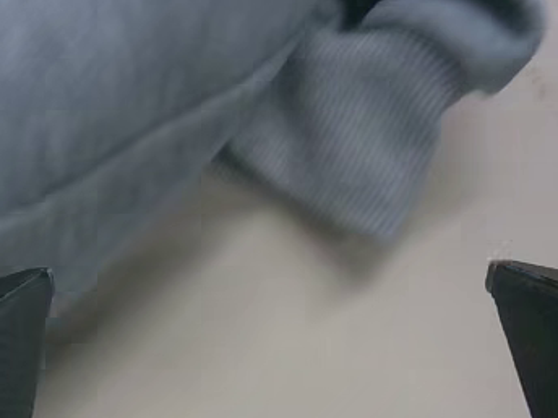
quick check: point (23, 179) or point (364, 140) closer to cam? point (23, 179)
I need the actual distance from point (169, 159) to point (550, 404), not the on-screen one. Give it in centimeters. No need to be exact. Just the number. 7
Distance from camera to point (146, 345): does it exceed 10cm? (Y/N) Y.
